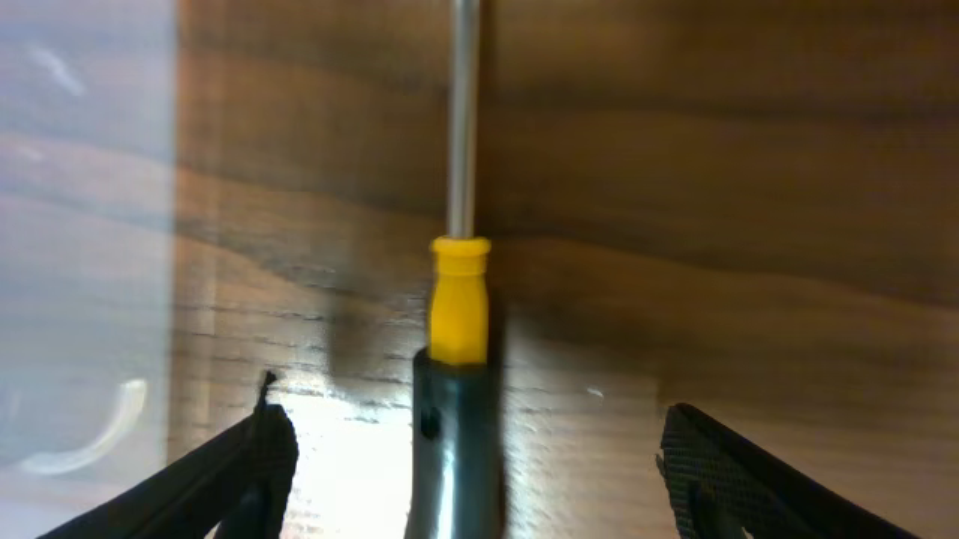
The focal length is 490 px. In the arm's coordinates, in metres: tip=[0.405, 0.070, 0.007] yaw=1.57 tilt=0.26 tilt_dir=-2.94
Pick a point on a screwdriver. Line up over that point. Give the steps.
Screwdriver: pixel (456, 324)
Where the gripper would land: (474, 442)
Error right in the image: about -0.004 m
Error up in the image: about 0.024 m
Image right, in the arm's axes = (cos(yaw), sin(yaw)) = (cos(1.57), sin(1.57)) = (0.001, 1.000)
Image up, in the arm's axes = (-sin(yaw), cos(yaw)) = (-1.000, 0.001)
Move = error right * image right + error up * image up = -0.004 * (0.001, 1.000) + 0.024 * (-1.000, 0.001) = (-0.024, -0.004) m
Goal = tip + move = (0.405, 0.070) + (-0.024, -0.004) = (0.381, 0.066) m
Length of the move = sqrt((-0.024)^2 + (-0.004)^2) = 0.024 m
Lined up before the move (within 0.02 m)? 0.024 >= 0.02, so no
